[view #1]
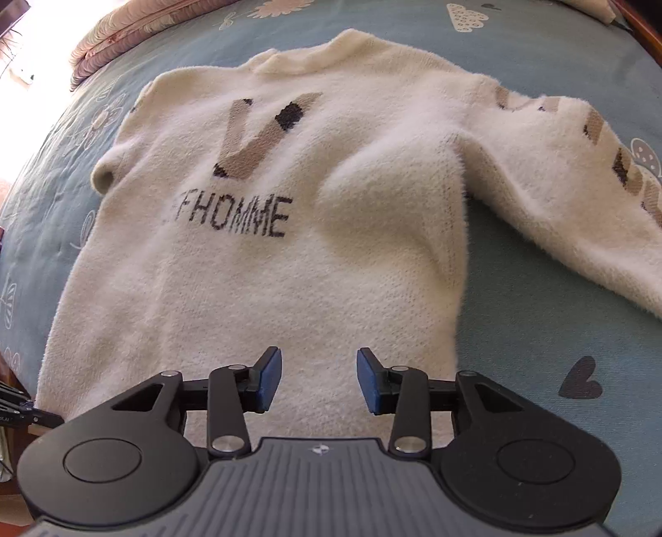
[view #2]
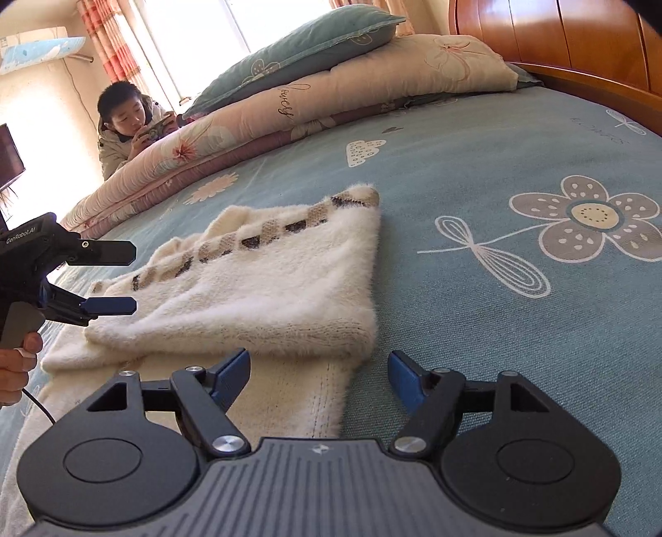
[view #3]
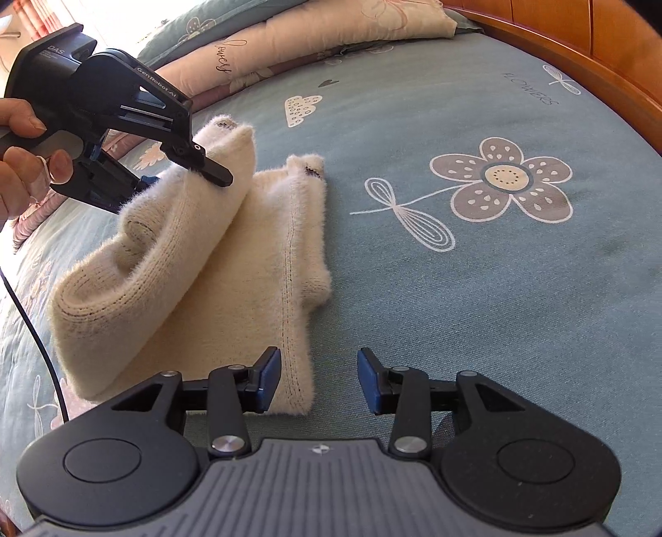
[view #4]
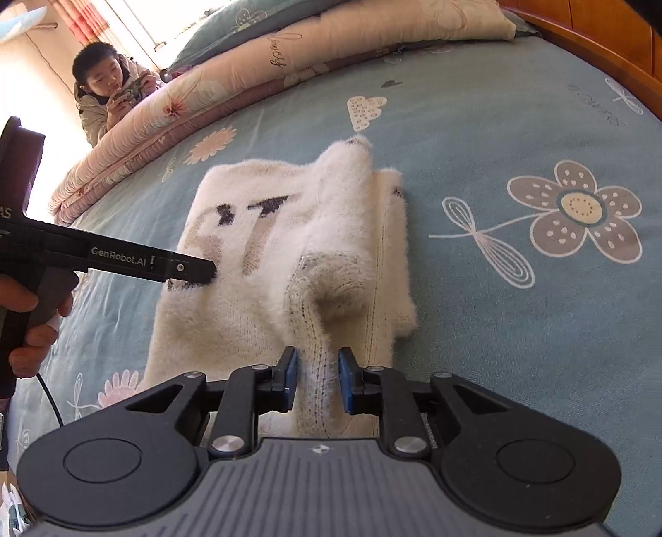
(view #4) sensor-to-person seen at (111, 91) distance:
80.6 cm
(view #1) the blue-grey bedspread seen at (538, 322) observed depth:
18.4 cm
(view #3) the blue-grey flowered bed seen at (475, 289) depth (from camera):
20.9 cm
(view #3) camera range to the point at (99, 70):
11.8 cm
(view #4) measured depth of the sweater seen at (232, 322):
18.0 cm
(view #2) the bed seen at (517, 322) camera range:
15.0 cm
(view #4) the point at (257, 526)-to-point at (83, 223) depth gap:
82.7 cm
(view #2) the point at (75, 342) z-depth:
31.7 cm
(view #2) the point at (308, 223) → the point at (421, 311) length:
14.0 cm
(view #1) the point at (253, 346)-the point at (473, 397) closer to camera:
the point at (473, 397)
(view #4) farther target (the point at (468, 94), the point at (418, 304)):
the point at (468, 94)
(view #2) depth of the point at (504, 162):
28.6 cm
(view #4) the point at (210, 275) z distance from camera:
19.4 cm
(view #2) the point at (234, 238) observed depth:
30.3 cm
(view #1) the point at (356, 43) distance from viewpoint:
29.5 cm
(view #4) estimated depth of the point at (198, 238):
22.0 cm
